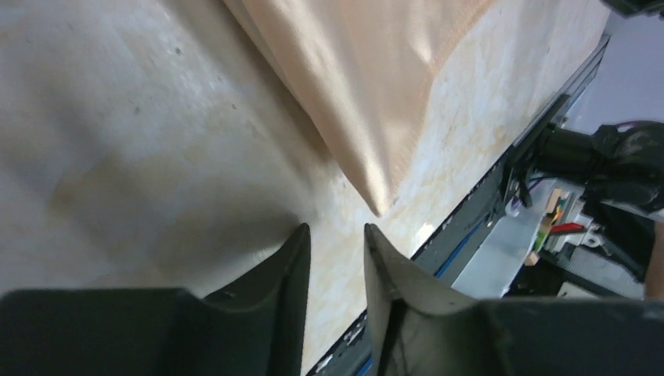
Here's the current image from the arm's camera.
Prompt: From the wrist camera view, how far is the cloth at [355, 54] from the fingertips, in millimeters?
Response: 73 millimeters.

